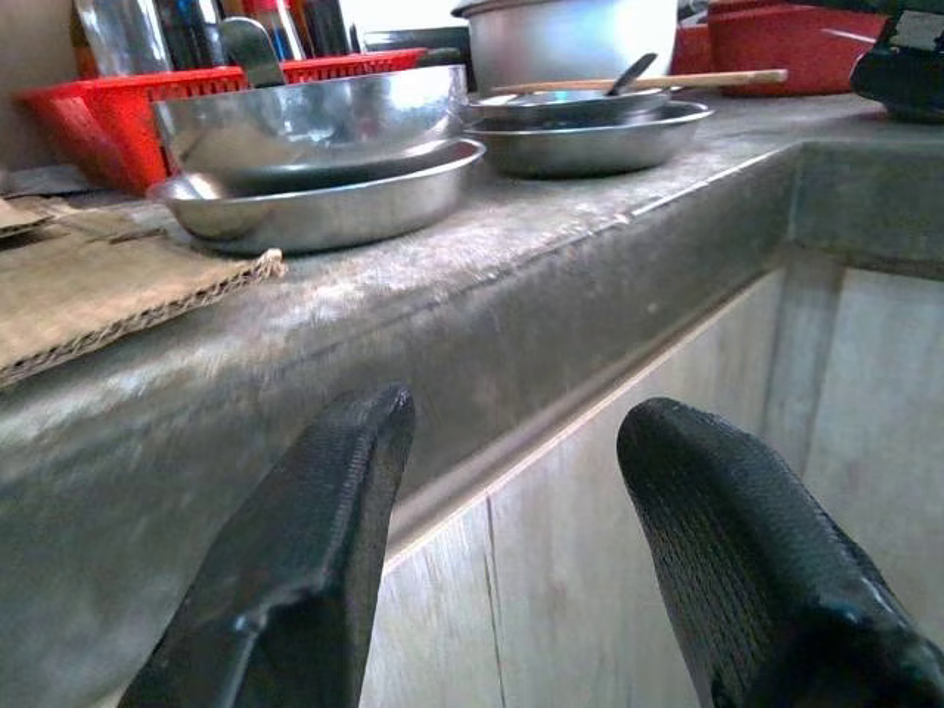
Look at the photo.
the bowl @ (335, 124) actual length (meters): 0.131
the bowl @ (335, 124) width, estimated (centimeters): 3.2
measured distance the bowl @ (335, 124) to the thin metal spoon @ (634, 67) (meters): 0.226
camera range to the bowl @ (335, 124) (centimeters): 24.6
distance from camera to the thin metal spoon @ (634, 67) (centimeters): 38.2
